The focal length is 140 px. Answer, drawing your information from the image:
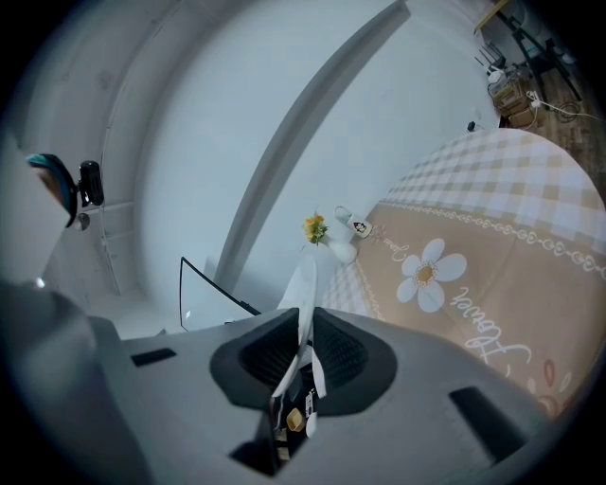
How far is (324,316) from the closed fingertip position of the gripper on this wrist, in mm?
27

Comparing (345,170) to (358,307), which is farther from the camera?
(345,170)

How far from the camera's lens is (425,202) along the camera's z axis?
0.377 m

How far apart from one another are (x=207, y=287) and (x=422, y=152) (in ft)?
5.325

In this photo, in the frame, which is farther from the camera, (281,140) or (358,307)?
(281,140)

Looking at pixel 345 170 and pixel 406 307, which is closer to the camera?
pixel 406 307

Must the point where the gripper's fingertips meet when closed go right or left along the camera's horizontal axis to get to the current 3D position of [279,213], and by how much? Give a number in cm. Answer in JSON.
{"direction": "left", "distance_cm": 14.8}

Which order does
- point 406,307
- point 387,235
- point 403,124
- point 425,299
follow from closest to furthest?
point 425,299, point 406,307, point 387,235, point 403,124

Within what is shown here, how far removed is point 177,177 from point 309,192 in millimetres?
995

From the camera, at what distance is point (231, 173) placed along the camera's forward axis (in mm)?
760

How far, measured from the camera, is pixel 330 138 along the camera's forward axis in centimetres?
73.6

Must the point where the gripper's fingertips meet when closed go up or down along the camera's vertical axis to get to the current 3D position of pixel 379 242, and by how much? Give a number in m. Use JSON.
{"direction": "up", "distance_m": 0.035}

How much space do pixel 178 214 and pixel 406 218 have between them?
1416mm

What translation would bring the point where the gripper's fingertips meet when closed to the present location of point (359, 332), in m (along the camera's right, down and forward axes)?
(0.037, -0.002, -0.041)

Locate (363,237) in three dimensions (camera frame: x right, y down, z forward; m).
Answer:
(0.309, -0.002, 0.705)

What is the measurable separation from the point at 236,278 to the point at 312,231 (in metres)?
0.843

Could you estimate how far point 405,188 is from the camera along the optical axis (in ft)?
1.801

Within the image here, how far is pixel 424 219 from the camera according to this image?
34.9 cm

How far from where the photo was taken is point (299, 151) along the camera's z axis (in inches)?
31.05

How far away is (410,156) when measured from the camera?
66.4 cm

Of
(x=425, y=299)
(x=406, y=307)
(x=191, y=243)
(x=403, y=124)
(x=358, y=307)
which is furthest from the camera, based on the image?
(x=191, y=243)

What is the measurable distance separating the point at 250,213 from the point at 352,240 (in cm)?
69.8

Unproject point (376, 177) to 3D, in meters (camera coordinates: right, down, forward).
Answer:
(0.430, -0.354, 0.751)

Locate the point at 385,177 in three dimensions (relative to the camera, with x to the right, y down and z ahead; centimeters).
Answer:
(48.7, -35.5, 73.8)

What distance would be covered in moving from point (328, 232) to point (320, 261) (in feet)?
0.709

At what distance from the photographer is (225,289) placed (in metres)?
1.156

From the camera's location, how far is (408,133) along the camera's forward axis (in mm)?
623
